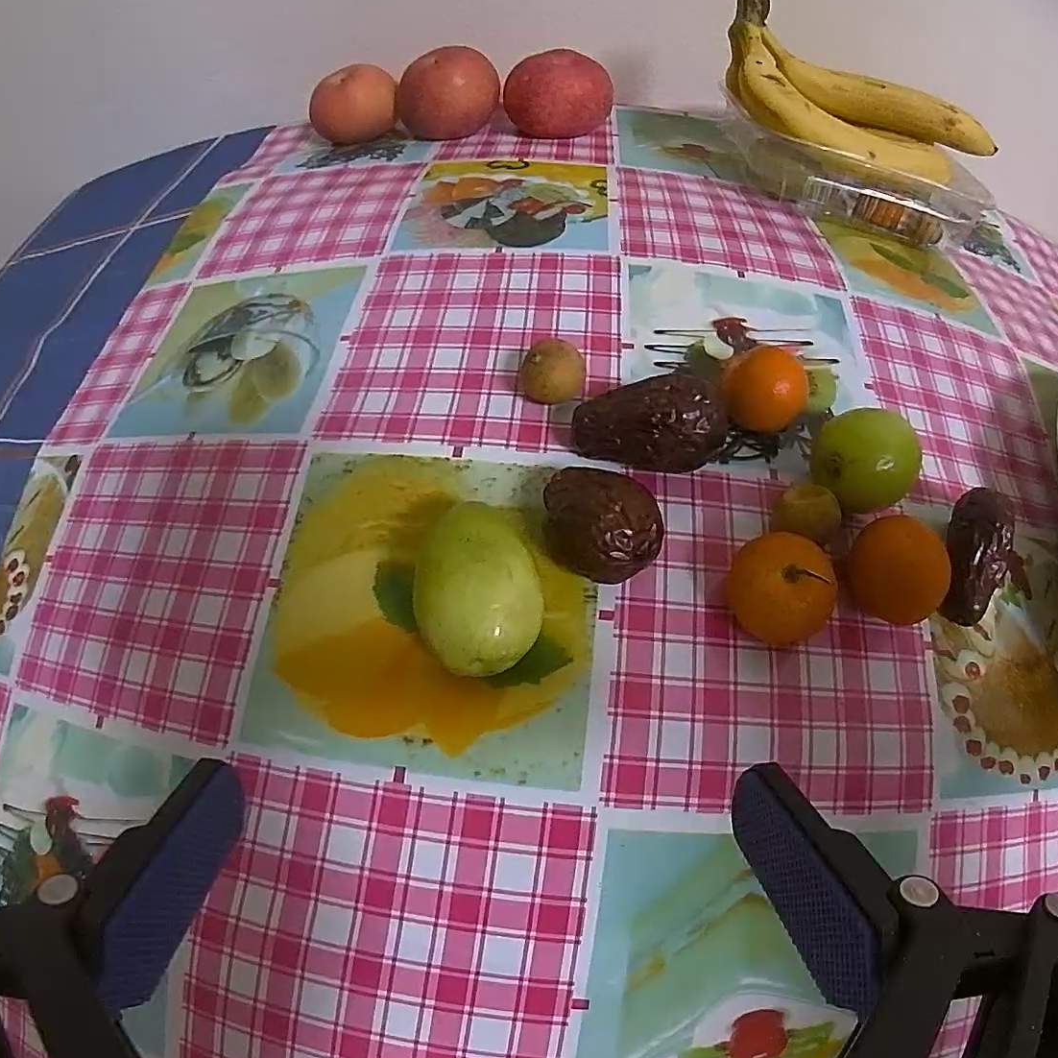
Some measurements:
Would 'it's to the left of the round green apple' be a correct hint for locating the wrinkled dark fruit seen at x=606, y=525 in this photo? -> yes
Turned a quarter turn counterclockwise, would the wrinkled dark fruit seen at x=606, y=525 sit above the round green apple in the picture? -> no
